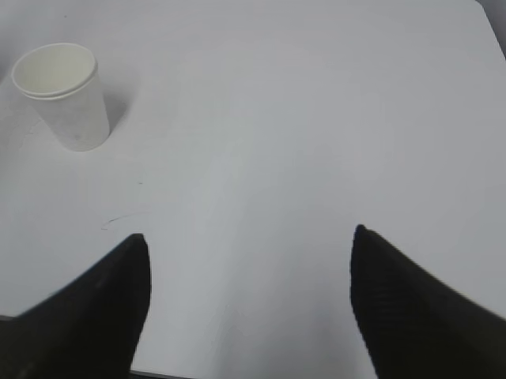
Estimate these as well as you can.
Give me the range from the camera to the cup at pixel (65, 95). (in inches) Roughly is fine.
14 in
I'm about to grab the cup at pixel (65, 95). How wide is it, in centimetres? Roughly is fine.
7 cm
